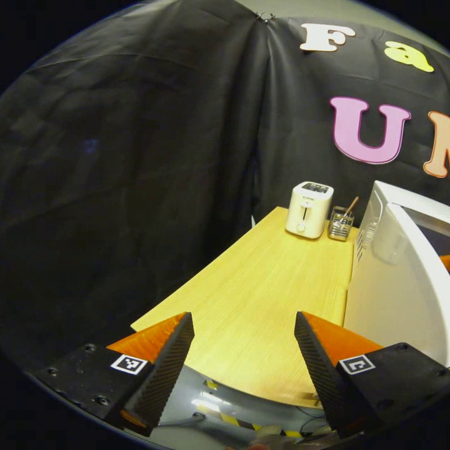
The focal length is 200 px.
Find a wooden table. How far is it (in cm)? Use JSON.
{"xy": [252, 300], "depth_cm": 36.3}
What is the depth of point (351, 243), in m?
0.619
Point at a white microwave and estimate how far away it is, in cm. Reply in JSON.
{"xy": [396, 294], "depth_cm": 16.7}
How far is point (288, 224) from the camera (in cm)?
64.4
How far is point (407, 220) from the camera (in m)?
0.228
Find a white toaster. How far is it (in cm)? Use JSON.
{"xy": [309, 209], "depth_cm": 57.9}
